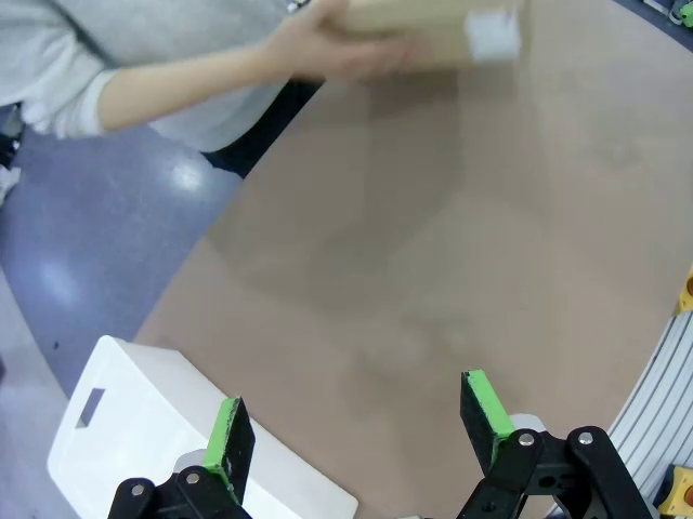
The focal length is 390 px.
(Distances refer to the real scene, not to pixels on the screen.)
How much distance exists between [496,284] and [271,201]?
31.8 cm

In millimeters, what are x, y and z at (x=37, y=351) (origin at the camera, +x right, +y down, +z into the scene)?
(-1893, 526, 1830)

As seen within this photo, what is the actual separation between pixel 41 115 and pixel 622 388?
0.798m

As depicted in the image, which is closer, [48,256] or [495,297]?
[495,297]

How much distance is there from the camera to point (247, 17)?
19.03 inches

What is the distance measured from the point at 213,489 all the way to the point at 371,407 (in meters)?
0.389

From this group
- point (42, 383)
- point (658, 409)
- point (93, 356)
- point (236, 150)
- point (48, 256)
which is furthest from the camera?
point (48, 256)

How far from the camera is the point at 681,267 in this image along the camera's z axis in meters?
0.394

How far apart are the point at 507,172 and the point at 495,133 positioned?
0.060m

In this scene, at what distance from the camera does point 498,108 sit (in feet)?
1.616

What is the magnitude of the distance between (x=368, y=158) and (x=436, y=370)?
0.288 meters

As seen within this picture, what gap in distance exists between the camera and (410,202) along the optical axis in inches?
19.38

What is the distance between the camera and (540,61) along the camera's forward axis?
1.623ft

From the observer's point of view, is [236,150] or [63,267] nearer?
[236,150]

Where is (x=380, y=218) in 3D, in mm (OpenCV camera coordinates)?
(42, -60, 497)

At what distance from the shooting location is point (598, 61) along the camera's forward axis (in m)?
0.475

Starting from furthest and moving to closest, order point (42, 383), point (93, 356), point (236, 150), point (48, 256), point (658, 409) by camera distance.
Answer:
1. point (48, 256)
2. point (42, 383)
3. point (236, 150)
4. point (658, 409)
5. point (93, 356)

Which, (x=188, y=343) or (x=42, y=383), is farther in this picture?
(x=42, y=383)

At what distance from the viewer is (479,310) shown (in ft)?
1.470

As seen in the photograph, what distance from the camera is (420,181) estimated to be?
1.626 feet

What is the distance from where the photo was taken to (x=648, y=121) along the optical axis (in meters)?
0.440

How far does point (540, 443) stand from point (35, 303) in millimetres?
2722

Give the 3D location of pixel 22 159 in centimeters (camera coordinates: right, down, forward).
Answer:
(-259.2, -85.0, 228.0)
